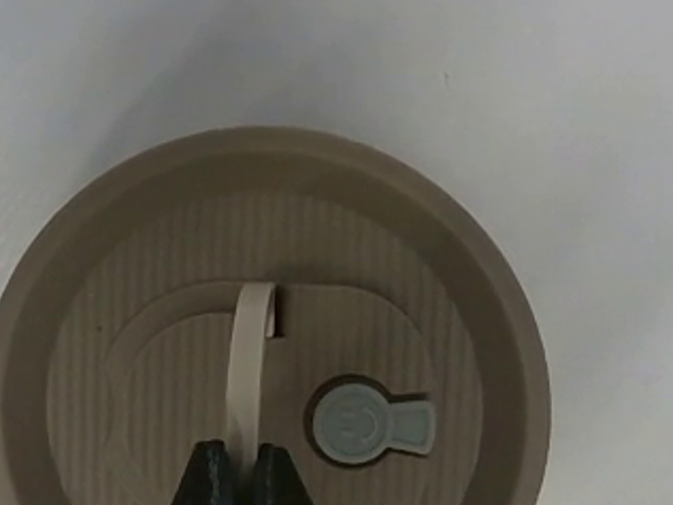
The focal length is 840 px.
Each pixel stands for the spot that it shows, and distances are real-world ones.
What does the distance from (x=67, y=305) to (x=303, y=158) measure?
0.056 m

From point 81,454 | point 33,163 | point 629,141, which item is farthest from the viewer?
point 629,141

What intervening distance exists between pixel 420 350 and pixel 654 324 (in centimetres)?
11.2

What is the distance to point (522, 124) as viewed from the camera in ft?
0.791

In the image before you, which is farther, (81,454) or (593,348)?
(593,348)

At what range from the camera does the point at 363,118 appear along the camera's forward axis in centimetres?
23.4

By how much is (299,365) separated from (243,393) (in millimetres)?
28

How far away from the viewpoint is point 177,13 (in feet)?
0.735

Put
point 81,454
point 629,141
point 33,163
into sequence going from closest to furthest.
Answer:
point 81,454, point 33,163, point 629,141

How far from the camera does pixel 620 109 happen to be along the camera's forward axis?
0.806 ft

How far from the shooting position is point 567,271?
24.6 centimetres

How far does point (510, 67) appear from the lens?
240 millimetres

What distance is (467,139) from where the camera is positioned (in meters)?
0.239

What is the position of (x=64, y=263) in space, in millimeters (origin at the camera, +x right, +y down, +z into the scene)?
(-55, 2, 164)

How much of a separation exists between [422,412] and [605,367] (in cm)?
10.4

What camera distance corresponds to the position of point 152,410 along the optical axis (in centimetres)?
16.4

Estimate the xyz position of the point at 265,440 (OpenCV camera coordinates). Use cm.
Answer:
(-1.4, 3.7, 16.2)

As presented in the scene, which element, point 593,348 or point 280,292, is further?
point 593,348

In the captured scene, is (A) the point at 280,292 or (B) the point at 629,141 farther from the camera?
(B) the point at 629,141

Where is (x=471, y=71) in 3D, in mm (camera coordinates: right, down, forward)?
(36, -48, 238)

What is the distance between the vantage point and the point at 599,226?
24.6cm

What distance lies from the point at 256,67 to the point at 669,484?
17.3 centimetres
